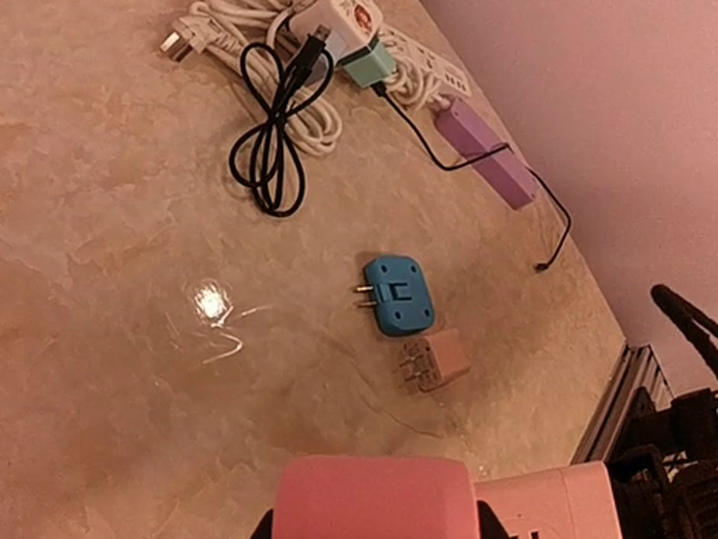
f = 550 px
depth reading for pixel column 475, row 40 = 82.4 cm.
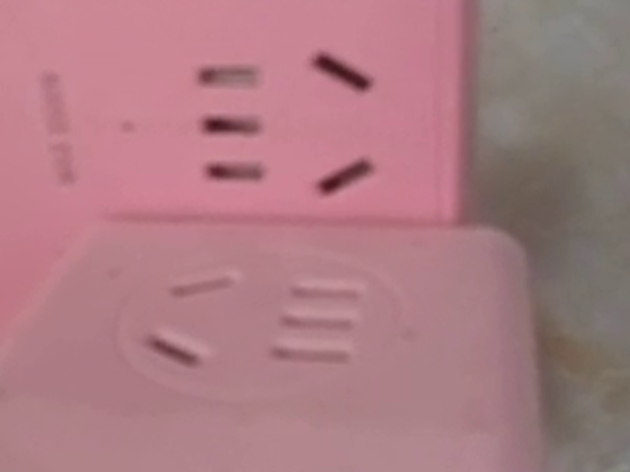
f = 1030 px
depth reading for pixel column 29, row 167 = 13.2 cm.
